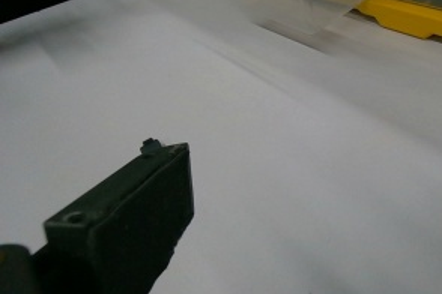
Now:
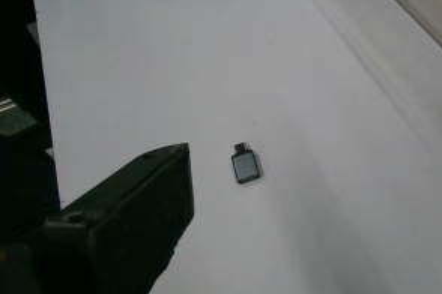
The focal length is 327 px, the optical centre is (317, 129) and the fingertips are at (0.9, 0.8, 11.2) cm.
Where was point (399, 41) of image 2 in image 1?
[269, 48]
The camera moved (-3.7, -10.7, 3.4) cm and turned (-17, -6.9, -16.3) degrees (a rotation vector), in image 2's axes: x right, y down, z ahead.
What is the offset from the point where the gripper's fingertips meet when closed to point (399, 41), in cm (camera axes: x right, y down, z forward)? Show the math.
In image 1: (269, 48)
Lens distortion: small
With the camera's turn undone = (269, 48) rotated by (17, 6.9, 16.3) degrees = (347, -71)
Parallax in y = -71 − 41 = -112 px
Pixels from centre = -71 − 129 = -200 px
Depth = (focal length × move down − pixels from centre × move ahead) ÷ parallax = (327 × (-10.7) − (-200) × 3.4) ÷ (-112) = (-3498.9 − (-680)) ÷ (-112) = -2818.9 ÷ (-112) = 25.2 cm
Right of the camera = (x − centre x) × depth ÷ focal length = (399 − 317) × 25.2 ÷ 327 = 6.3 cm
Down from the camera = (y − centre y) × depth ÷ focal length = (41 − 129) × 25.2 ÷ 327 = -6.8 cm
Offset = (right, down, depth) − fingertips = (6.3, -6.8, 25.2) − (0.9, 0.8, 11.2) = (5.4, -7.6, 14.0) cm
Between the fingers? no
